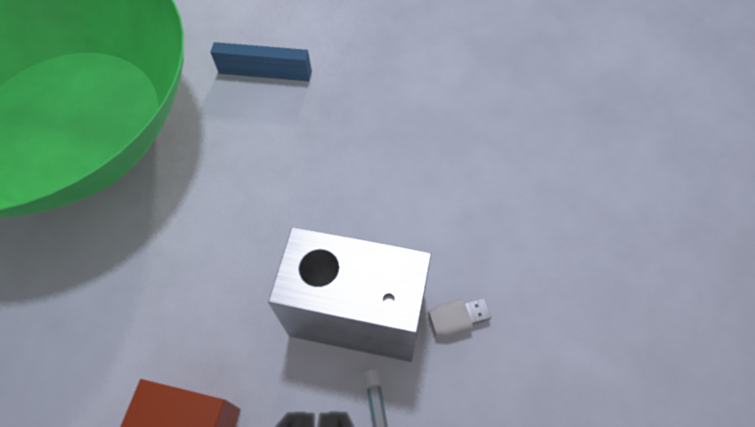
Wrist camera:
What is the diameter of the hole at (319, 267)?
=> 0.8 inches
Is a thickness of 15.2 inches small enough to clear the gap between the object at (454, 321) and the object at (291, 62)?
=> No
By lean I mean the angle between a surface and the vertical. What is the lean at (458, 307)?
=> 88 degrees
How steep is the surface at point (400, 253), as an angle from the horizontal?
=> 0 degrees
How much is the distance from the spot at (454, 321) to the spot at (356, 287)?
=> 2.8 inches
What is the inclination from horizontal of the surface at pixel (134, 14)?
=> 58 degrees
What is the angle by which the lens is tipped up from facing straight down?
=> 27 degrees
